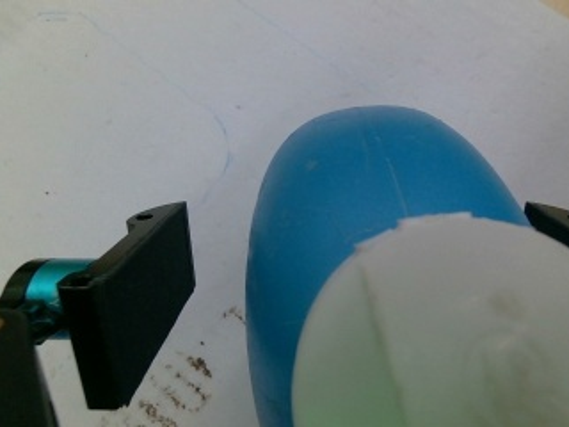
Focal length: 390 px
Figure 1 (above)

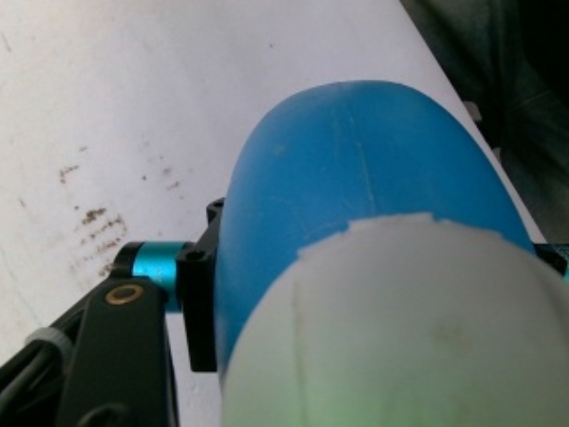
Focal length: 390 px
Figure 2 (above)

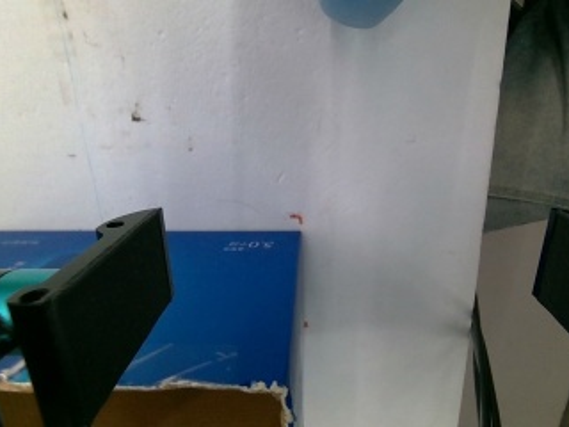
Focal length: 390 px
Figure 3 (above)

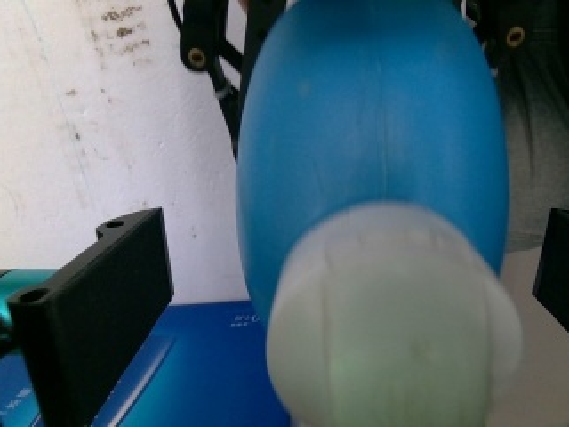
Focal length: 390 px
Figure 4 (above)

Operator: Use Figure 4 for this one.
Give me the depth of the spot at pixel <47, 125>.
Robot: roughly 30.6 cm
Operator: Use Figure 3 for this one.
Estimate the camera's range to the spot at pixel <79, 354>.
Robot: roughly 6.8 cm
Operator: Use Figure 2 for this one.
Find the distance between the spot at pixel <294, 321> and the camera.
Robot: roughly 6.5 cm
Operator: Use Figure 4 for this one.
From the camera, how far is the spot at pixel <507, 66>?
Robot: roughly 39.2 cm
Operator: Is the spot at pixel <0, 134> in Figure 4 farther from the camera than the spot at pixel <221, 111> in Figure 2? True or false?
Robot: true
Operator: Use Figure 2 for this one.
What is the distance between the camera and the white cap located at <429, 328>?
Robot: roughly 6.0 cm
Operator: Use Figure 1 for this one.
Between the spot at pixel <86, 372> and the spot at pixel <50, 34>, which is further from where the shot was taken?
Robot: the spot at pixel <50, 34>
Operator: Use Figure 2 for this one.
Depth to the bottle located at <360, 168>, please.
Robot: roughly 8.6 cm
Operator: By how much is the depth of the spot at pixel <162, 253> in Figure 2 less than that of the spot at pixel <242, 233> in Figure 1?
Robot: 12.5 cm
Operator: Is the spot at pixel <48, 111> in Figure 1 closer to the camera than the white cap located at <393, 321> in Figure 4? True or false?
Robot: false
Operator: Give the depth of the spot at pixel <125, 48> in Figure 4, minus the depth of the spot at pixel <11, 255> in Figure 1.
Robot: 3.8 cm
